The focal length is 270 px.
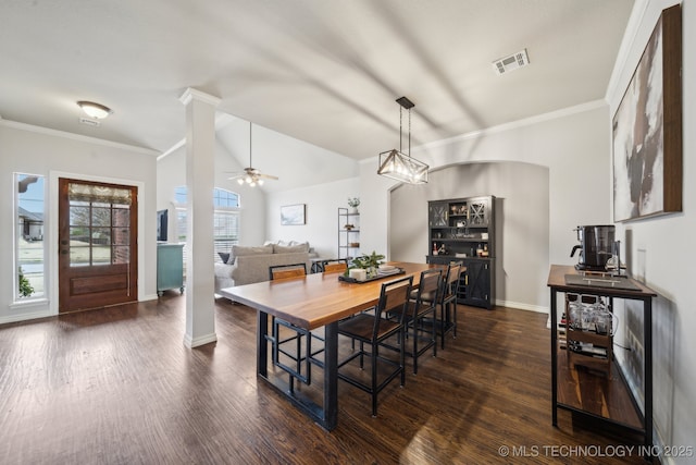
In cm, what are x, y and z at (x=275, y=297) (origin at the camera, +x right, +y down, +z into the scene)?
(-49, 45, 187)

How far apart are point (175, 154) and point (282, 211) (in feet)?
10.7

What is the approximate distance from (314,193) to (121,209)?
4.52 metres

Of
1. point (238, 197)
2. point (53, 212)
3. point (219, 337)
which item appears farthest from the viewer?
point (238, 197)

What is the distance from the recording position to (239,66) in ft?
7.96

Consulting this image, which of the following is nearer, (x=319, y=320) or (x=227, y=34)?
(x=319, y=320)

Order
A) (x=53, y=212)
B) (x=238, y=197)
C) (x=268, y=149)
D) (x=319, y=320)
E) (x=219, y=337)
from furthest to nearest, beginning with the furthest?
(x=238, y=197) → (x=268, y=149) → (x=53, y=212) → (x=219, y=337) → (x=319, y=320)

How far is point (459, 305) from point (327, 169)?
4568mm

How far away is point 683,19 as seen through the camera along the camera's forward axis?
124 cm

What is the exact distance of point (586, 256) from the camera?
80.5 inches

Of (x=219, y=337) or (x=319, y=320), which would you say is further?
(x=219, y=337)

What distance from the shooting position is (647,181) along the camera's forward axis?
1554mm

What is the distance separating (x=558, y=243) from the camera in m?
3.34

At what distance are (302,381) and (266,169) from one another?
285 inches

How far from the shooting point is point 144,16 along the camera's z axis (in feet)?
6.10

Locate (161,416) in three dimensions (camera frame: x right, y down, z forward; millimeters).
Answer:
(-1227, 1209, 1798)

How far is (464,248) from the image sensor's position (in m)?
4.68

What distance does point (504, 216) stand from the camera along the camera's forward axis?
433cm

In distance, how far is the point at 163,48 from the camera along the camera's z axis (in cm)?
218

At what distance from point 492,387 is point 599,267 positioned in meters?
1.19

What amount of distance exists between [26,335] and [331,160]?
5769mm

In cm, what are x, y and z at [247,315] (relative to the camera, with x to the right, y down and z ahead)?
(-145, 119, 394)

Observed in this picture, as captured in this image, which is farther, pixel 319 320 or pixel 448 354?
pixel 448 354
